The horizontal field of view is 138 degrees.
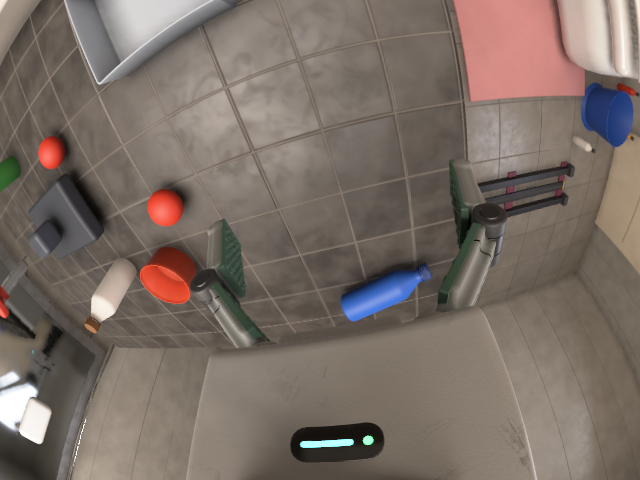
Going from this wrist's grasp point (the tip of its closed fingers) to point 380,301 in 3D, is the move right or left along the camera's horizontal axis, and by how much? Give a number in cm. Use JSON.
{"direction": "right", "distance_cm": 8.8}

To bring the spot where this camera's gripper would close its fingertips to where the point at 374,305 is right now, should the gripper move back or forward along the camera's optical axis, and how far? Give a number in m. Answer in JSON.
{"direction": "forward", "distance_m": 0.267}

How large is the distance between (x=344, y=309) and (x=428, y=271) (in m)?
0.154

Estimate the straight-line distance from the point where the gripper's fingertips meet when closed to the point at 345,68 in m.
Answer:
0.194

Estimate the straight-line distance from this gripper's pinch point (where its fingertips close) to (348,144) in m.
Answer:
0.182

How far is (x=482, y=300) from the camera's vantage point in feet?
6.146

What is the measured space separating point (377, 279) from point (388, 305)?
0.156 ft

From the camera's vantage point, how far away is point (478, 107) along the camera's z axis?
97.7 centimetres

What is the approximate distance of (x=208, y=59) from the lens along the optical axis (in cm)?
23.8

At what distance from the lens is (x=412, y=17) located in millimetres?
208

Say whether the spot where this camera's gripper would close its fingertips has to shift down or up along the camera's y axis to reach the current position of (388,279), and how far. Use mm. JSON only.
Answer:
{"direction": "down", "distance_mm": 85}

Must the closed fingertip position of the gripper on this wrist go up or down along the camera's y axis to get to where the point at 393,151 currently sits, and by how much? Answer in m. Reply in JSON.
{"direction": "up", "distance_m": 0.090}

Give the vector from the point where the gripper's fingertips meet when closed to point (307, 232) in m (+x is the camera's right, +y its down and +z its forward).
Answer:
(-0.029, 0.010, 0.239)

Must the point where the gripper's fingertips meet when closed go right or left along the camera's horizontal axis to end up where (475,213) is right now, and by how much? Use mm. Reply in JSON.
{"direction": "right", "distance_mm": 54}

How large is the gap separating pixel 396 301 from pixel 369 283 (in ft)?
0.182

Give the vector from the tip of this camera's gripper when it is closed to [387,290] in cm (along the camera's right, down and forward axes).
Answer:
(9.8, 10.2, 25.6)

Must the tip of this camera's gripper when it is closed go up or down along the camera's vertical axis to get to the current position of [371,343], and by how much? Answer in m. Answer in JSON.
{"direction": "down", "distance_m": 0.045}

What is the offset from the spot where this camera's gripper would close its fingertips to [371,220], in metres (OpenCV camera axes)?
(0.064, -0.007, 0.225)

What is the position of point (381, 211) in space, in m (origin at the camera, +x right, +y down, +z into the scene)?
(0.088, -0.041, 0.371)

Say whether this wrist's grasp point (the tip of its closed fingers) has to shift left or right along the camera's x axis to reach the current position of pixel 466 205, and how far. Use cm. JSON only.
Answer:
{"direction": "right", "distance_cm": 5.3}
